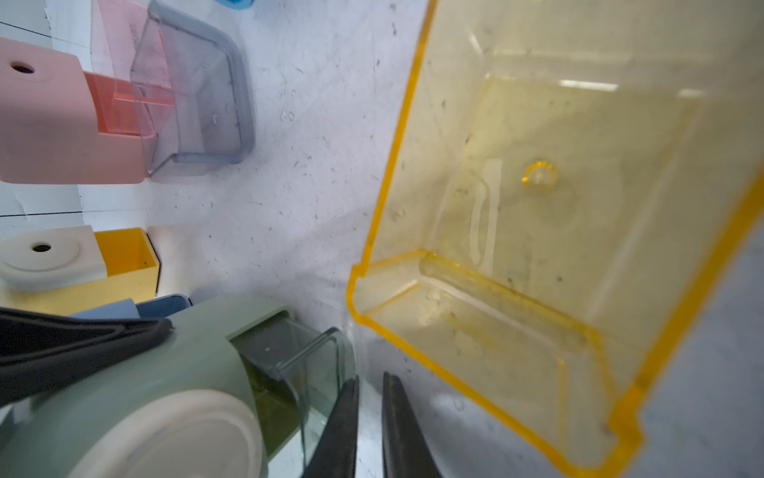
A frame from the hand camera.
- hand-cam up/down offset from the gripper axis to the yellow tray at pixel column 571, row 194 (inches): up: 3
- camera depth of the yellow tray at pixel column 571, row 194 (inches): 2
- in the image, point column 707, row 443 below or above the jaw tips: below
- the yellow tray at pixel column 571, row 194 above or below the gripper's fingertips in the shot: above
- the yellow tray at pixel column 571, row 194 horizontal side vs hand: right
